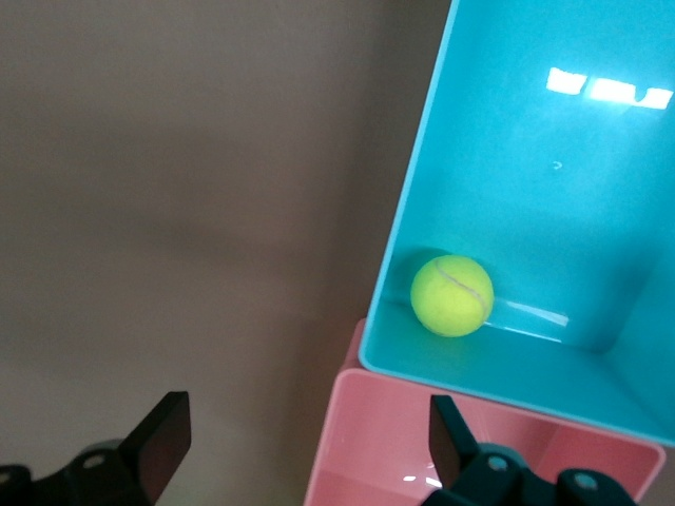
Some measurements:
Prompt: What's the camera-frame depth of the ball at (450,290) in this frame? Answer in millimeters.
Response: Looking through the camera, the ball at (450,290) is about 339 mm away.

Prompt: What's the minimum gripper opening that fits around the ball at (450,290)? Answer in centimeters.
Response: The ball at (450,290) is roughly 7.0 cm across.

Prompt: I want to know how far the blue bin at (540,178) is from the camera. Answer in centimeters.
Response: In this image, the depth of the blue bin at (540,178) is roughly 35.9 cm.

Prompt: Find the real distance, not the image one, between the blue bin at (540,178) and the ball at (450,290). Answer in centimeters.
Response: The vector from the blue bin at (540,178) to the ball at (450,290) has a length of 13.1 cm.

